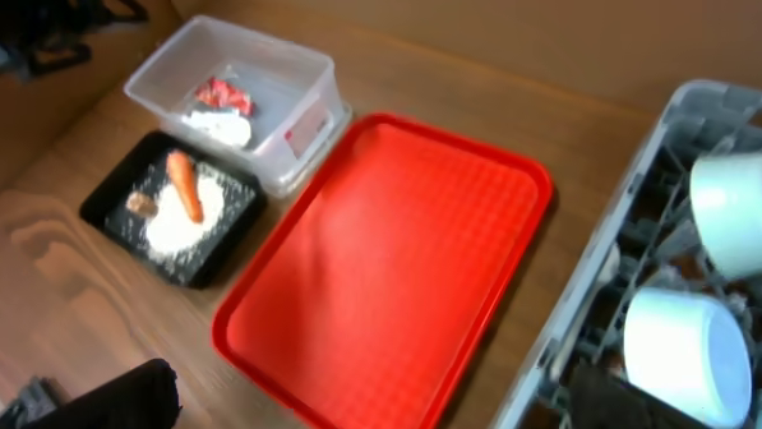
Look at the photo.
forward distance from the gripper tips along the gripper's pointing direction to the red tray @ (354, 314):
34.0 cm.
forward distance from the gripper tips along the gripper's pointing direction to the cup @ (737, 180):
26.6 cm.
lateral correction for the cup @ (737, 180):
Right.
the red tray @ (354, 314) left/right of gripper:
Left.
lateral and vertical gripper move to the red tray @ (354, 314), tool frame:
Left 2.3 cm / down 23.0 cm.
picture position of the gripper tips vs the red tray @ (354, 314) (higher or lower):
Lower.
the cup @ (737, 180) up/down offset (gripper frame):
Down 3.7 cm.
